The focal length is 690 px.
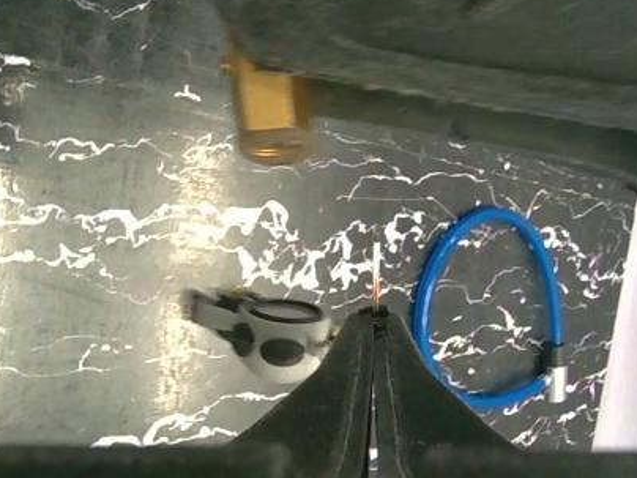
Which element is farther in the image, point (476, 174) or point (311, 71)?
point (476, 174)

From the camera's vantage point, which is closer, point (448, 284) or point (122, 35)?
point (122, 35)

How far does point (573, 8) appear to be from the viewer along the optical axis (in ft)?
0.29

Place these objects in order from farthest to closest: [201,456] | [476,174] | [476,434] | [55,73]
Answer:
1. [476,174]
2. [55,73]
3. [476,434]
4. [201,456]

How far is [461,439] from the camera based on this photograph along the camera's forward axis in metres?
0.08

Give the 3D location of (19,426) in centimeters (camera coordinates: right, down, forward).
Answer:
(-16.0, 10.1, 38.3)

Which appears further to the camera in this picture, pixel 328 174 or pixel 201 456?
pixel 328 174

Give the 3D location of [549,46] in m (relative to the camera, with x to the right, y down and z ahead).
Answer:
(0.032, -0.026, 0.091)

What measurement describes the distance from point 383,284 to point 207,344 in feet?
0.51

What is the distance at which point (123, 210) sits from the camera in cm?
39.8

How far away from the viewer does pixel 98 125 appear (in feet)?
1.25

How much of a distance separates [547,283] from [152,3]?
1.482 ft

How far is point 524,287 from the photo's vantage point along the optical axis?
0.65 m

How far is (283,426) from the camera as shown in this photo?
0.276 feet

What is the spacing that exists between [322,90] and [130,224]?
0.29m

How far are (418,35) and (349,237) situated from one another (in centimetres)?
41.0

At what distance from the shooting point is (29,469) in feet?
0.11

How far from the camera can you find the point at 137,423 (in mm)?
425

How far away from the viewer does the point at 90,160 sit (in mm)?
382

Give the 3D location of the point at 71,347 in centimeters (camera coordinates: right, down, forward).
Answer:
(-13.6, 6.0, 39.3)

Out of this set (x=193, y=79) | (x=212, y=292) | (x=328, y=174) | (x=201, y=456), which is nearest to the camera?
(x=201, y=456)

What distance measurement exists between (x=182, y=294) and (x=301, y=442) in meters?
0.36

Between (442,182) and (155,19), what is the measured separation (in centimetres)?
26.3
